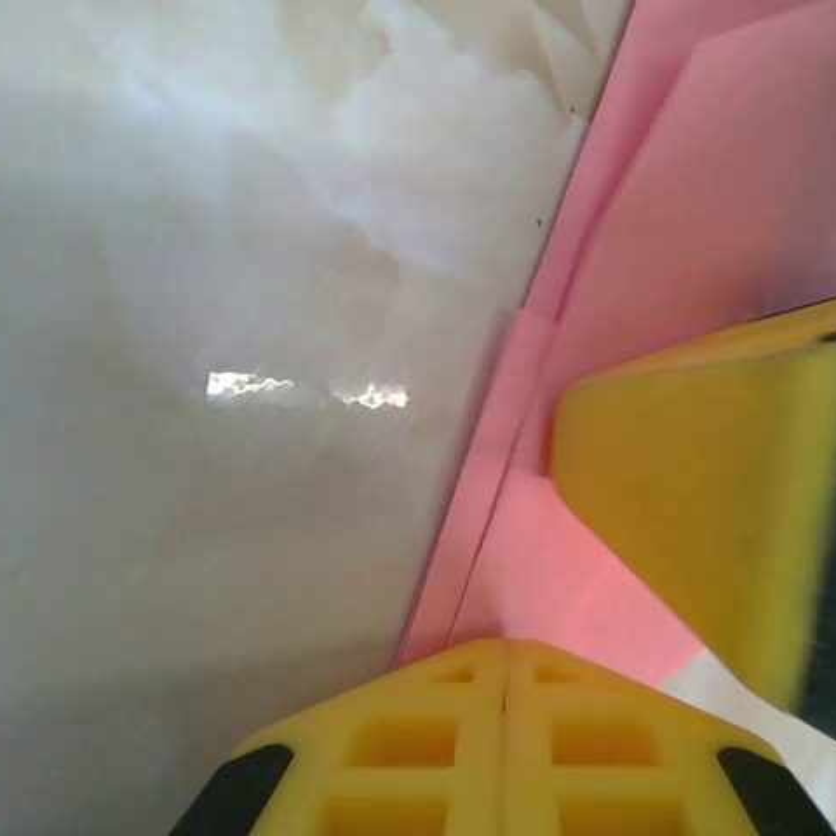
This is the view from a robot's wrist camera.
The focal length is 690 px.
Query: For a straight-on approach to the pink sheet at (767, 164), what lateral and vertical repositioning does the gripper need first (cm)? Use signs: + is right and down.
Result: 4.5, -6.1
Query: In the approach direction, what's the distance between the fingertips and the pink sheet (cm)?
Result: 5.7
